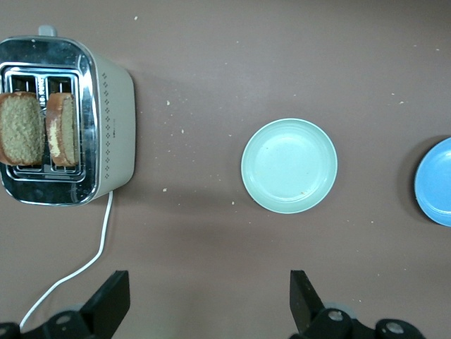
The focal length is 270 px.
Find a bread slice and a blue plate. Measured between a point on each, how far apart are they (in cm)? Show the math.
Bread slice: at (22, 137), depth ≈ 39.2 cm
Blue plate: at (433, 179), depth ≈ 57.8 cm
Difference across the image ≈ 73.8 cm
Depth difference = 57.8 − 39.2 = 18.6 cm
Straight-line distance = √(difference across the image² + depth difference²) = √(73.8² + 18.6²) = 76.1 cm
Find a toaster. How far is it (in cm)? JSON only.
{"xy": [44, 63], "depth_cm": 38.4}
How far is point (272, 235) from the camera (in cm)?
61.0
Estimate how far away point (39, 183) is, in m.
0.411
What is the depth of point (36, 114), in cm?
41.2
